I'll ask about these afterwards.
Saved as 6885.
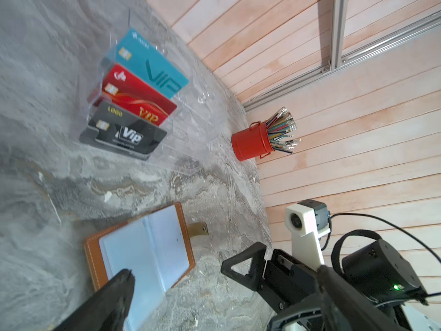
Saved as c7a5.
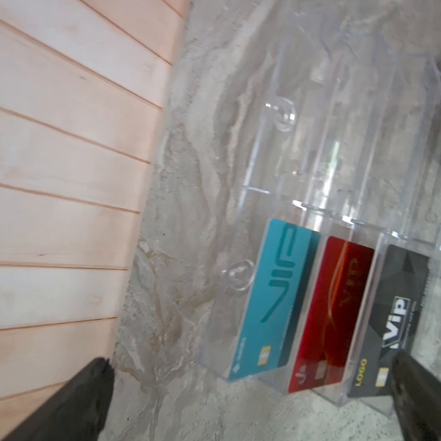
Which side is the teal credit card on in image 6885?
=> left
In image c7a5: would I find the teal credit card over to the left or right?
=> right
